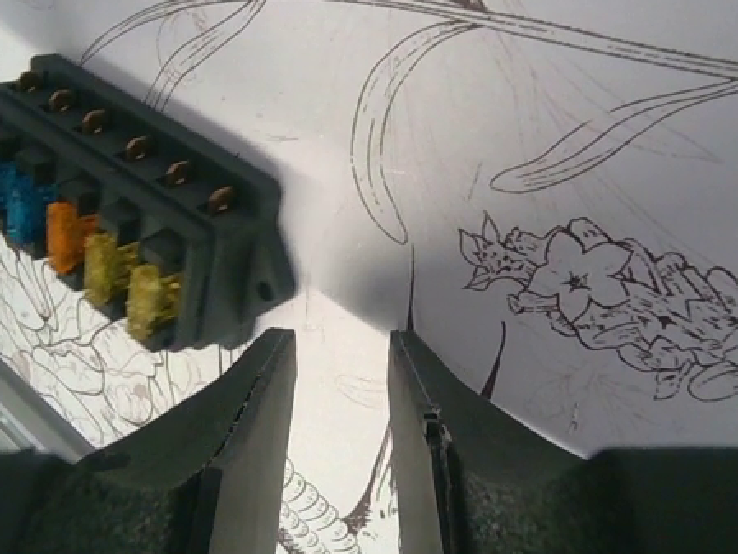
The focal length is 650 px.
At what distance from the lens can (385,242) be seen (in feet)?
0.485

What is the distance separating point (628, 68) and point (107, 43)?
5.43 inches

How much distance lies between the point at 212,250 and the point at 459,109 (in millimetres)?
62

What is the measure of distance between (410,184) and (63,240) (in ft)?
0.300

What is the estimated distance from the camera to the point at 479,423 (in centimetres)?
9.1

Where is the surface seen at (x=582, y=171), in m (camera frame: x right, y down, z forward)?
(0.039, -0.019, 0.119)

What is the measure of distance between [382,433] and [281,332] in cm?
4.9

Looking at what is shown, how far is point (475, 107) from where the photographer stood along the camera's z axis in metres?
0.125

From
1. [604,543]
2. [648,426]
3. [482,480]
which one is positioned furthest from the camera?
[648,426]

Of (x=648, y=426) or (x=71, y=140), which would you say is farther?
(x=71, y=140)

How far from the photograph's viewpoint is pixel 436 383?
0.107 meters

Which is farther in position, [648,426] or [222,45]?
[222,45]

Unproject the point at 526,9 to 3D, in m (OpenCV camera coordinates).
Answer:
(0.028, -0.047, 0.114)

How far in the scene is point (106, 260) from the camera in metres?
0.159

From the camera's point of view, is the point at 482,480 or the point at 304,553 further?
the point at 304,553

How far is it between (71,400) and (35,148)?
0.135 meters

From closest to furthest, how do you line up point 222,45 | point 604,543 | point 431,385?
point 604,543
point 431,385
point 222,45

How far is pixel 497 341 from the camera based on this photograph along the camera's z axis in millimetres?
141

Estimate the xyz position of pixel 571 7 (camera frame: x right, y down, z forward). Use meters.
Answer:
(0.035, -0.046, 0.110)

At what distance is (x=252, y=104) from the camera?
0.155m

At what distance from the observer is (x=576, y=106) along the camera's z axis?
0.115m

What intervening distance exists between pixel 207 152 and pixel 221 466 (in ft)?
0.343

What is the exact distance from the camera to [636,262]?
0.119 meters
